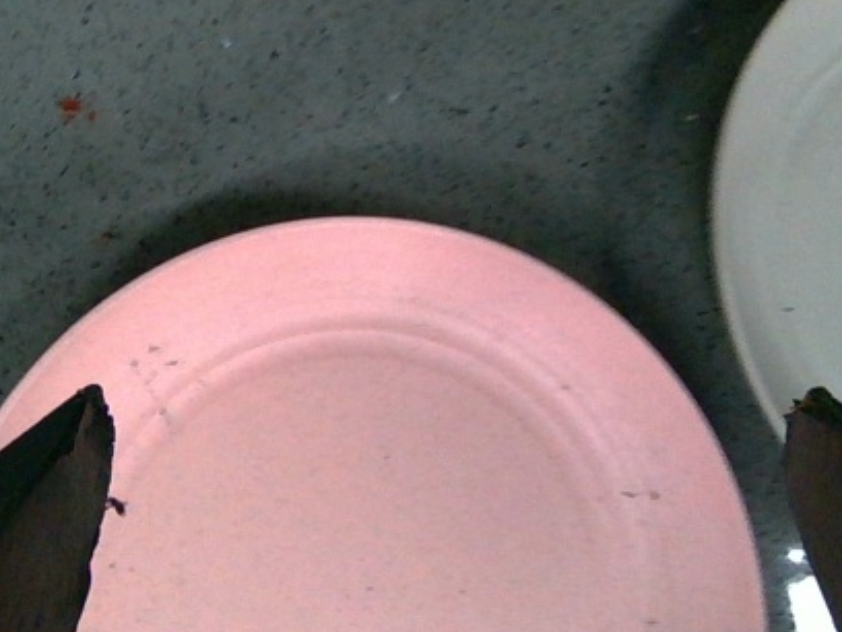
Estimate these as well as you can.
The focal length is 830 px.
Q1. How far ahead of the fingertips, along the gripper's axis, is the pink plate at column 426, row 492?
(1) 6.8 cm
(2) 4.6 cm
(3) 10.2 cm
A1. 3

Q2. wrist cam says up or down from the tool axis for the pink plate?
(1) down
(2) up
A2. 1

